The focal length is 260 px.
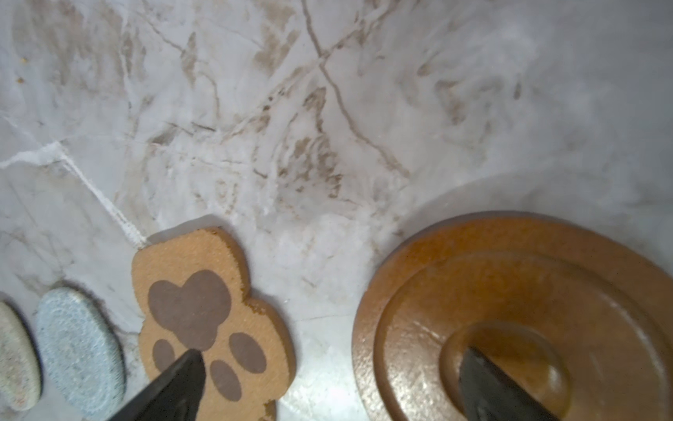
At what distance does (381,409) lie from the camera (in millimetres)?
110

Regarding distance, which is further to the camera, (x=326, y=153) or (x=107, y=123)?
(x=107, y=123)

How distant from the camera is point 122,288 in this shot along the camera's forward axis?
18.3cm

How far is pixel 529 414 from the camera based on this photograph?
2.56 inches

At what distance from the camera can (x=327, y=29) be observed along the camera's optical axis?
10.8 centimetres

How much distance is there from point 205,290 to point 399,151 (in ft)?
0.402

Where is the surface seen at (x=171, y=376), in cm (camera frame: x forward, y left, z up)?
(7.8, 4.9, -4.6)

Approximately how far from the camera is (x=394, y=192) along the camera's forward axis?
107 millimetres

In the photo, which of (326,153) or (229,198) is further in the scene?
(229,198)

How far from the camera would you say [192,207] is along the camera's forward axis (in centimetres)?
14.9

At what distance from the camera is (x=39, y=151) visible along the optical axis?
0.198 m

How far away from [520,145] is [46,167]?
302 mm

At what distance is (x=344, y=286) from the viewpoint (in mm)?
121

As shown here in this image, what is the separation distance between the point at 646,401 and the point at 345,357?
9.9 cm

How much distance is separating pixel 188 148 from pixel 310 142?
74 mm

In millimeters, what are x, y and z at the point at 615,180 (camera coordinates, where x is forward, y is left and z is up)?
(82, -85, 8)

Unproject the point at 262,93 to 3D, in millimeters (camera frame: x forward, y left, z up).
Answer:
(123, 35, 51)

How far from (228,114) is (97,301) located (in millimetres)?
180

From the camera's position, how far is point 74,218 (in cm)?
19.3

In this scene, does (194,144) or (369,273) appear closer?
(369,273)

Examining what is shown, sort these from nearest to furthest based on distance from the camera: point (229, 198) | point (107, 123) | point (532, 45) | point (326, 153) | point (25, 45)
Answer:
point (532, 45), point (326, 153), point (229, 198), point (107, 123), point (25, 45)

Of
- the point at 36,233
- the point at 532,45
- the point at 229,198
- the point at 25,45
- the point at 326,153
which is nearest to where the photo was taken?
the point at 532,45

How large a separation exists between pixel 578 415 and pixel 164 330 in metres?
0.201
